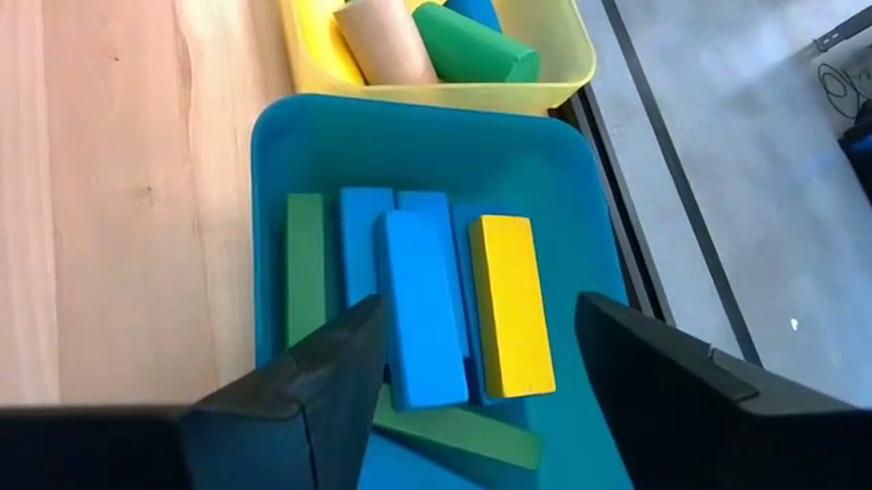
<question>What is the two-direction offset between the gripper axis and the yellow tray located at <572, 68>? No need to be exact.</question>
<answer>right: 0.05 meters, up: 0.06 meters</answer>
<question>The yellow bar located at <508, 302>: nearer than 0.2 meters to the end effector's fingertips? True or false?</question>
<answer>true</answer>
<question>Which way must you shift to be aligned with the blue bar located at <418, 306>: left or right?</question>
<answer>left</answer>
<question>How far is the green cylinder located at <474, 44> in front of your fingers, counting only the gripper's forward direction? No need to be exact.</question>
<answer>~0.11 meters</answer>
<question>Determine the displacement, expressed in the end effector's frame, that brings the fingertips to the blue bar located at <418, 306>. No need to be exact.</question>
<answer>left: 0.02 meters, down: 0.03 meters, forward: 0.06 meters</answer>
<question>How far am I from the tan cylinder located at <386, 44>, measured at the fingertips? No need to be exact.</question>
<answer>~0.13 meters</answer>
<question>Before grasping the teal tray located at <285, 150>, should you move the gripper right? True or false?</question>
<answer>false</answer>
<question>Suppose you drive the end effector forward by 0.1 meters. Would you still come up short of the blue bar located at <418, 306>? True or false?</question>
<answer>false</answer>
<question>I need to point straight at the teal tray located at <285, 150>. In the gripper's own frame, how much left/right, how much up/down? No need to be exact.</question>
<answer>left: 0.06 meters, up: 0.03 meters</answer>
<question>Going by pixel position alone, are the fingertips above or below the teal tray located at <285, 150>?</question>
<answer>below</answer>
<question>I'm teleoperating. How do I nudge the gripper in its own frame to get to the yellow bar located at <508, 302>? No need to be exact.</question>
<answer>right: 0.02 meters, down: 0.03 meters, forward: 0.07 meters</answer>
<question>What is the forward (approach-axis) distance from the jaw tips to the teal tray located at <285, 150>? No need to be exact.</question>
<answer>~0.06 meters</answer>
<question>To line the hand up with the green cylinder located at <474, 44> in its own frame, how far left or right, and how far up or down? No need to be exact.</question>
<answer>right: 0.01 meters, up: 0.07 meters</answer>
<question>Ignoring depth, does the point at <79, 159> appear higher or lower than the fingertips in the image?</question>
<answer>higher</answer>
